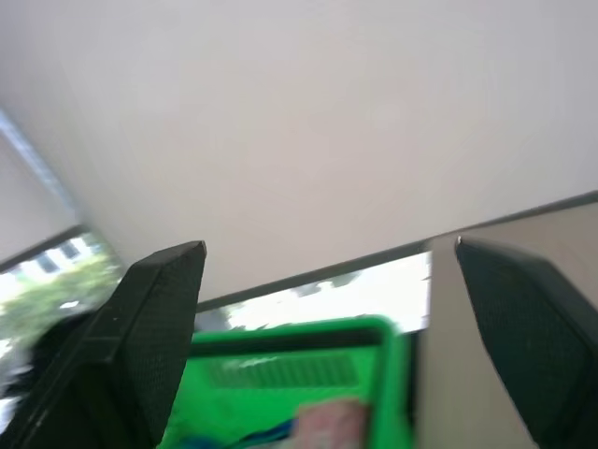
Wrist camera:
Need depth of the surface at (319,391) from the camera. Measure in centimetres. 37.2cm
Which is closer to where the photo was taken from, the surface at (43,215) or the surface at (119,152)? the surface at (119,152)
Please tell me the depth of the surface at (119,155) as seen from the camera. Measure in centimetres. 79.8cm
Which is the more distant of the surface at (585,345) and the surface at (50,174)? the surface at (50,174)
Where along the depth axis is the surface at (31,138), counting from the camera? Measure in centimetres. 84.9cm
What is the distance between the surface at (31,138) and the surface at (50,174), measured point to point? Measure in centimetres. 9.0cm
